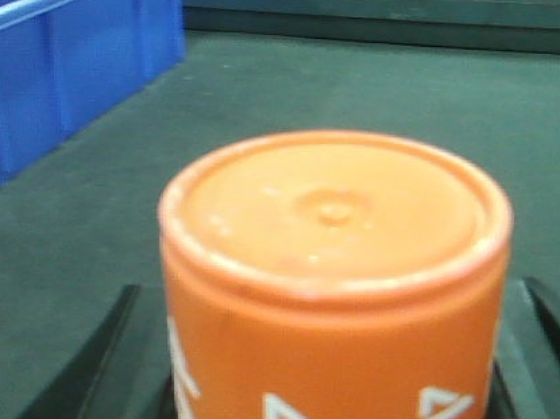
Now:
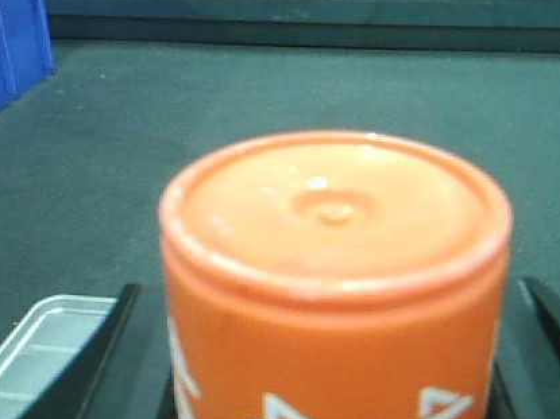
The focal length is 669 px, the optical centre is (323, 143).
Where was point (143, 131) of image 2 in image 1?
[268, 119]
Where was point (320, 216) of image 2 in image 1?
moved
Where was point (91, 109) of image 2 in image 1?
[217, 96]
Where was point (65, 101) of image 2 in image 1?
[193, 87]
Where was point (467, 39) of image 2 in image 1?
out of view
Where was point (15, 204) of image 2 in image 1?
[155, 179]
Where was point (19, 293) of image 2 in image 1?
hidden
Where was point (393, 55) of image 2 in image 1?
[511, 57]
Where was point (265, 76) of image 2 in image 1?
[381, 72]
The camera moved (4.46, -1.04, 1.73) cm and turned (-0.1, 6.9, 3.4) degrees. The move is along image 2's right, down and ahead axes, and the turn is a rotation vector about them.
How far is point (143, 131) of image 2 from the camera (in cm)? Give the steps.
In image 1: (268, 119)
Lens distortion: small
Corrected for the turn = (268, 119) rotated by (0.1, -6.9, -3.4) degrees = (184, 123)
Parallax in x = 184 - 143 = 41 px
Pixels from centre = 184 - 323 = -139 px
Depth = (focal length * move right - pixels from centre * move ahead) / parallax = (669 * 4.46 - (-139) * 1.73) / 41 = (2983.74 - (-240.47)) / 41 = 3224.21 / 41 = 78.6 cm
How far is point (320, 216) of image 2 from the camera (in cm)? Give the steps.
In image 1: it moved, so can't triangulate
Estimated depth: about 7.9 cm
